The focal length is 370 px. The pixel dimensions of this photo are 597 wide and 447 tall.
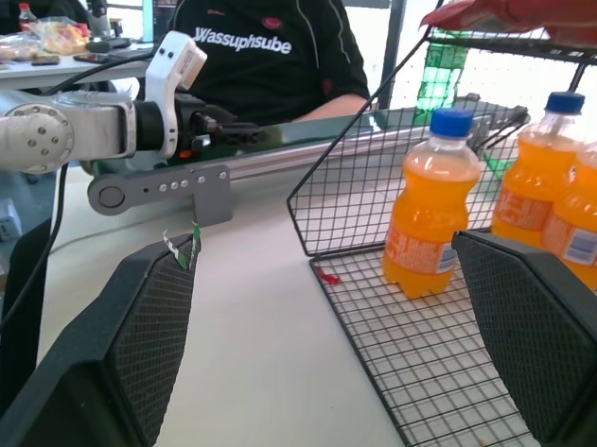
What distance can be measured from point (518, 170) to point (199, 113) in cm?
32.8

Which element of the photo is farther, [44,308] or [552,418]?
[44,308]

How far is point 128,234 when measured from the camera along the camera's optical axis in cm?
43.2

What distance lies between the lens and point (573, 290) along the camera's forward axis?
67 mm

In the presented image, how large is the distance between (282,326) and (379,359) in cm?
8.4

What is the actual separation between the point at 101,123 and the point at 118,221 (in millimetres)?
154

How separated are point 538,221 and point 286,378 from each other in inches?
10.89

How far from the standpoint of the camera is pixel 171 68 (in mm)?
364

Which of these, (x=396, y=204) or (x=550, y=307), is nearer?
(x=550, y=307)

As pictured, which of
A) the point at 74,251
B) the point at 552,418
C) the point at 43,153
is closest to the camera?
the point at 552,418

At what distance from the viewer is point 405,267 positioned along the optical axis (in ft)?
1.086

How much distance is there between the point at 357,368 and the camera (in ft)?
0.941

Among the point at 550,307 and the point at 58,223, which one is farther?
the point at 58,223

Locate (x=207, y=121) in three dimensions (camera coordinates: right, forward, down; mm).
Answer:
(-95, 391, -108)

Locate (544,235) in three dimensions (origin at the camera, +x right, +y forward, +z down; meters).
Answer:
(0.230, 0.348, 0.012)

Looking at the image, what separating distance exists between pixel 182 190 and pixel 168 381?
0.347 m

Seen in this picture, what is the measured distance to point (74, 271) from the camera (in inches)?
14.74

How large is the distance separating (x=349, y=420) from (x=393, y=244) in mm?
151

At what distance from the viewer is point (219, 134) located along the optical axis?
40.8cm

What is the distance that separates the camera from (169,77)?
0.366m

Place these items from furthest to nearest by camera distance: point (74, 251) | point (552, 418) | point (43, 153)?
point (74, 251) > point (43, 153) > point (552, 418)

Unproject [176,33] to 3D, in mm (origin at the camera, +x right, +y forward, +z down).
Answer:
(-123, 372, -192)

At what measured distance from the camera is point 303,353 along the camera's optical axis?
296 millimetres
